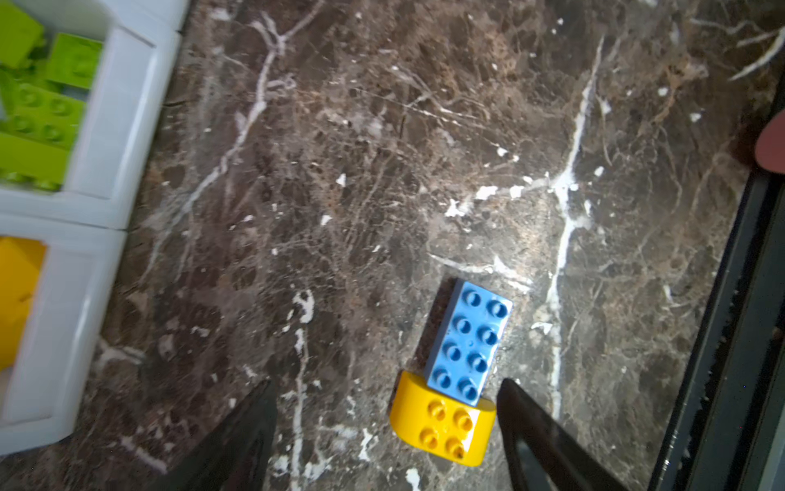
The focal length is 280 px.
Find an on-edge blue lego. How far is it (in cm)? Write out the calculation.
Position in the image: (478, 311)
Endpoints: (447, 395), (486, 289)
Size in pixels = √((486 − 447)² + (395 − 289)²) = 113 px
Actual size ≈ 6.4 cm
Depth = focal length × actual size ÷ size in pixels = 280 × 6.4 ÷ 113 = 15.9 cm
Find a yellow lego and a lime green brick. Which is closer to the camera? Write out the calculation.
Yellow lego: pixel (440, 425), depth ≈ 16.5 cm
Lime green brick: pixel (75, 57), depth ≈ 18.6 cm
Compare the depths: 16.5 < 18.6
Closer: yellow lego
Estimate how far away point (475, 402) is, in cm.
16.5
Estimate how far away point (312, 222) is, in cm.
19.2
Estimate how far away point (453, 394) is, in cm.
16.5
